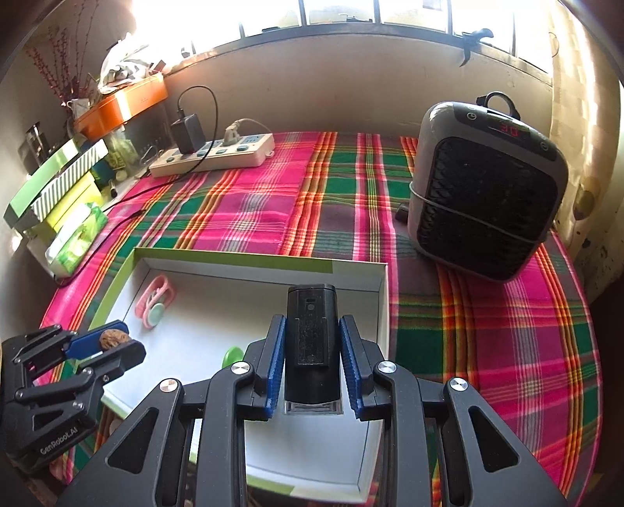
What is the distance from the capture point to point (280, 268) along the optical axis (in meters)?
0.177

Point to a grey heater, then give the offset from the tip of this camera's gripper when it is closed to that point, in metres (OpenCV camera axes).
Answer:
(488, 187), offset (0.112, -0.084, -0.013)

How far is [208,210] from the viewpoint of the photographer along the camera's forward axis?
0.277 m

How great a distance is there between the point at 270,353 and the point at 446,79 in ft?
1.648

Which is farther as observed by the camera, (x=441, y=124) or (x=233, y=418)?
(x=441, y=124)

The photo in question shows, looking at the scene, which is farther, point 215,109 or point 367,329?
point 215,109

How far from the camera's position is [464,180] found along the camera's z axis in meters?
0.125

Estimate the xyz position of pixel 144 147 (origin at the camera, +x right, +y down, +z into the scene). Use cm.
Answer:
(-40.8, -28.1, 43.5)

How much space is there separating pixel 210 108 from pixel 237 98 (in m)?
0.076

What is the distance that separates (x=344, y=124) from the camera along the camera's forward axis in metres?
0.433

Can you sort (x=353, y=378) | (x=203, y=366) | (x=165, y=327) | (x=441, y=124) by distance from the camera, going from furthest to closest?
(x=165, y=327), (x=203, y=366), (x=441, y=124), (x=353, y=378)

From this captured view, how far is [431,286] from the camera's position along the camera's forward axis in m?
0.178

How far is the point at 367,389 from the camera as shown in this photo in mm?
71

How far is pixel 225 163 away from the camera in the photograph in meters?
0.338

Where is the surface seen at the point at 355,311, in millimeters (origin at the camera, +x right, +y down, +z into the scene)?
(33, 37, 171)

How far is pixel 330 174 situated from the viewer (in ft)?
0.978

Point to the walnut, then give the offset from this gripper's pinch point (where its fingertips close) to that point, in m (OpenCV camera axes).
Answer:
(113,337), offset (-0.133, 0.015, -0.014)

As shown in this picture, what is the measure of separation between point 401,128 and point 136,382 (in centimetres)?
56.4

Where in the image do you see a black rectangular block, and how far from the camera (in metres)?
(311, 335), 0.107 metres

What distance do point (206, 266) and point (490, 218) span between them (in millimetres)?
225
